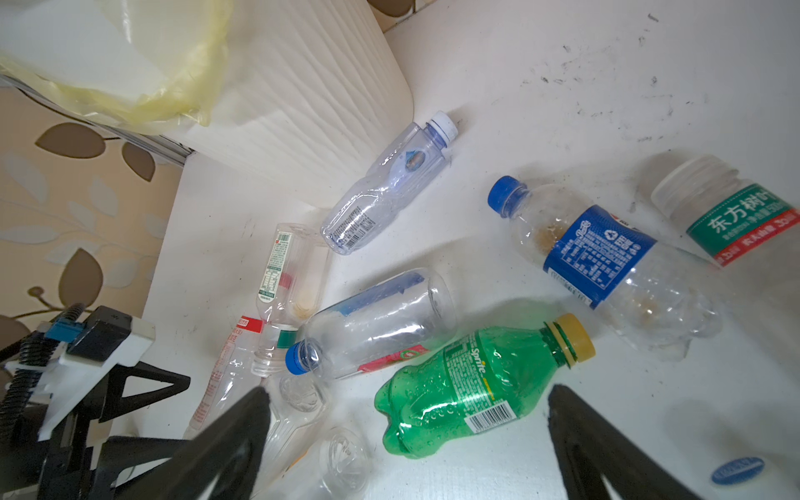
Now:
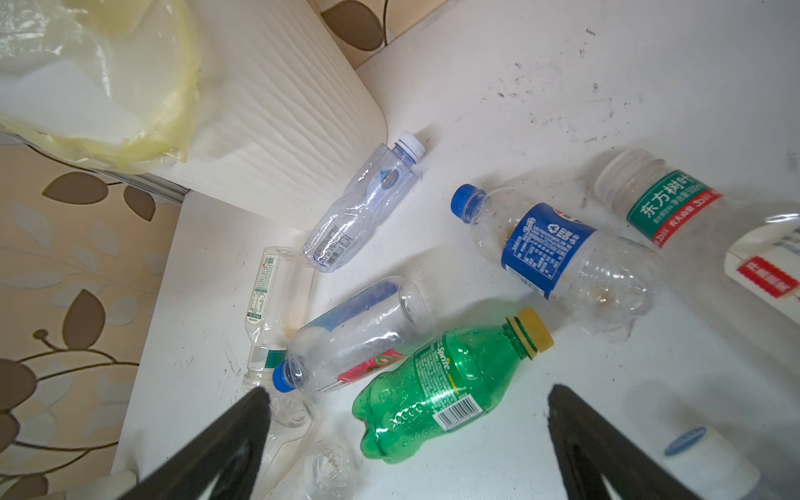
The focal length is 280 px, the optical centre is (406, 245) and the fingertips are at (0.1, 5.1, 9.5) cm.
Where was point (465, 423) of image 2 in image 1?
[496, 427]
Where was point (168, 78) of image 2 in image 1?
[195, 28]
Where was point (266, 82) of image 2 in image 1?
[299, 43]
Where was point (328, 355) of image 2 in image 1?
[347, 343]
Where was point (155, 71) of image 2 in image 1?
[181, 17]
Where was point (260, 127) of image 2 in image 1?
[288, 94]
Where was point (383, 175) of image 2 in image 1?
[408, 156]
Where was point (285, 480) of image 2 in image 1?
[299, 464]
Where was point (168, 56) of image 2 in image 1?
[197, 2]
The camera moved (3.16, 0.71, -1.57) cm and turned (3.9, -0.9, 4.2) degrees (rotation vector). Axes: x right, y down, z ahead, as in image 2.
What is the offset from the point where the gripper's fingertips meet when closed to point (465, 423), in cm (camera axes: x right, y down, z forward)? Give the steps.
In image 1: (496, 427)
Lens distortion: small
Without the rotation = (496, 427) rotated by (-3.9, 0.9, -4.2) degrees = (520, 449)
Disparity in x = 520 − 465 = 55 px
Pixels from centre = 520 − 406 = 114 px
Depth = (focal length × move right − pixels from centre × move ahead) / disparity = (280 × 3.16 − 114 × (-1.57)) / 55 = (884.8 − (-178.98)) / 55 = 1063.78 / 55 = 19.3 cm
Right of the camera ≈ 4.1 cm
Down from the camera ≈ 11.5 cm
Offset = (right, down, depth) − fingertips = (4.1, 11.5, 19.3) − (0.1, 5.1, 9.5) = (4.0, 6.4, 9.8) cm
Would closing now pinch that exact spot? no
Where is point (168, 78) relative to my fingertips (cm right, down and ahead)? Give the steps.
In image 1: (195, 28)
Lens distortion: small
Without the rotation = (195, 28) rotated by (-3.9, 0.9, -4.2) degrees = (198, 74)
Disparity in x = 198 − 168 = 30 px
Pixels from centre = 198 − 406 = -208 px
Depth = (focal length × move right − pixels from centre × move ahead) / disparity = (280 × 3.16 − (-208) × (-1.57)) / 30 = (884.8 − 326.56) / 30 = 558.24 / 30 = 18.6 cm
Right of the camera ≈ -15.9 cm
Down from the camera ≈ -10.3 cm
Offset = (right, down, depth) − fingertips = (-15.9, -10.3, 18.6) − (0.1, 5.1, 9.5) = (-16.0, -15.4, 9.1) cm
Would closing now pinch that exact spot? no
